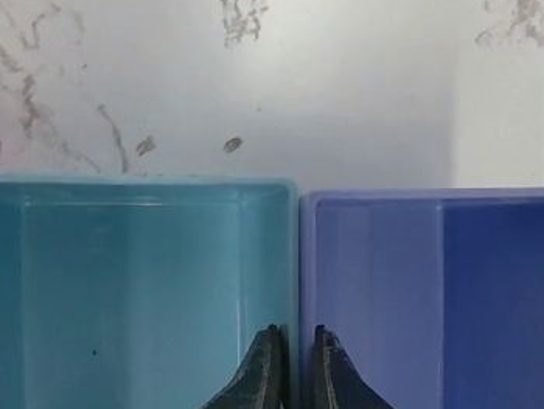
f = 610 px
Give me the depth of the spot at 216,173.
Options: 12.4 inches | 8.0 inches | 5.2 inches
8.0 inches
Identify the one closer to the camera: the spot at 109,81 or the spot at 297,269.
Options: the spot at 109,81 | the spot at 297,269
the spot at 297,269
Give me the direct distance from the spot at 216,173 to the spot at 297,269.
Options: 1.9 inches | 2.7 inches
2.7 inches
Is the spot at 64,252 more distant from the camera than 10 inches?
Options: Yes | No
No
